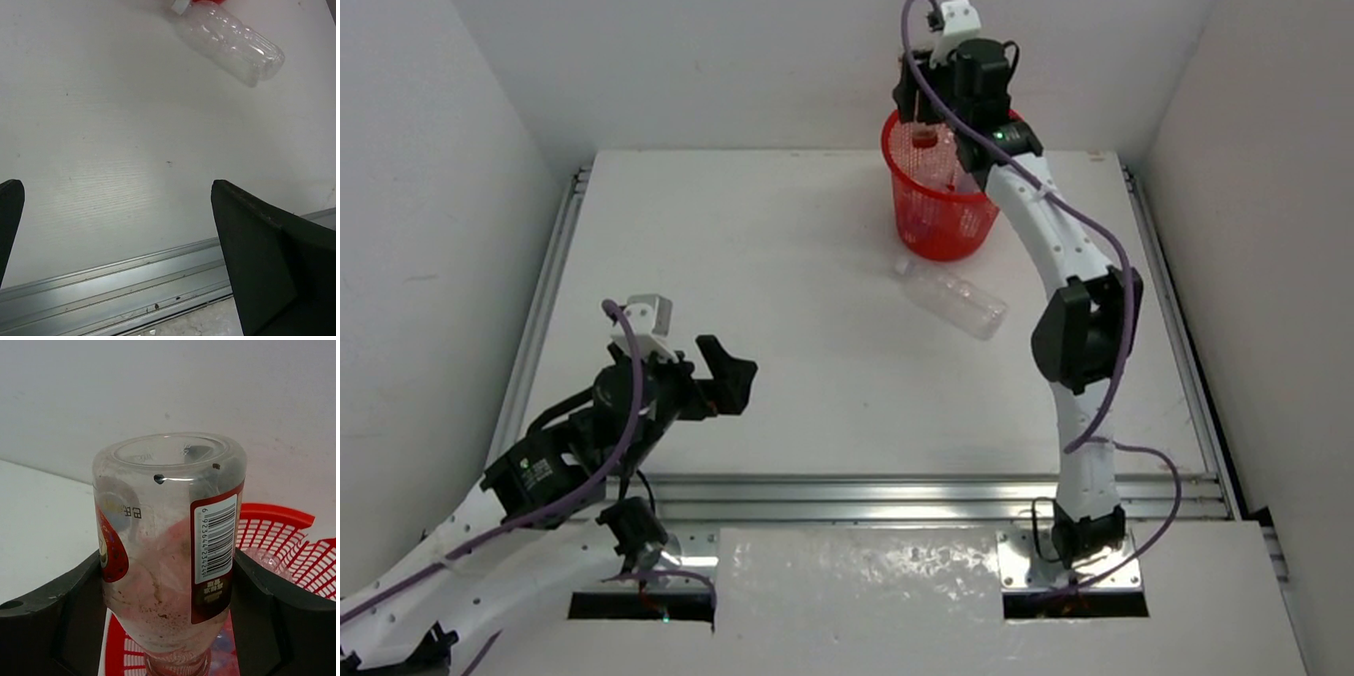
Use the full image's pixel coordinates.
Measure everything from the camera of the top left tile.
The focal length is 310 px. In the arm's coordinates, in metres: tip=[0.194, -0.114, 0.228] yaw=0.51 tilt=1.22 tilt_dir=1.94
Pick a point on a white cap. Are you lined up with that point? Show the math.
White cap: at (180, 4)
Going straight down, the gripper lands at: (51, 224)
Gap right in the picture ≈ 0.179 m
Gap up in the picture ≈ 0.350 m
Picture right, in the arm's axes = (cos(yaw), sin(yaw)) = (cos(0.51), sin(0.51)) = (0.873, 0.488)
Picture up, in the arm's axes = (-sin(yaw), cos(yaw)) = (-0.488, 0.873)
Move = gap right × picture right + gap up × picture up = 0.179 × (0.873, 0.488) + 0.350 × (-0.488, 0.873) = (-0.015, 0.393) m
New position = tip + move = (0.194, -0.114) + (-0.015, 0.393) = (0.179, 0.279) m
Distance to move = √((-0.015)² + 0.393²) = 0.393 m
Lined up (within 0.02 m)? 0.393 ≥ 0.02, so no
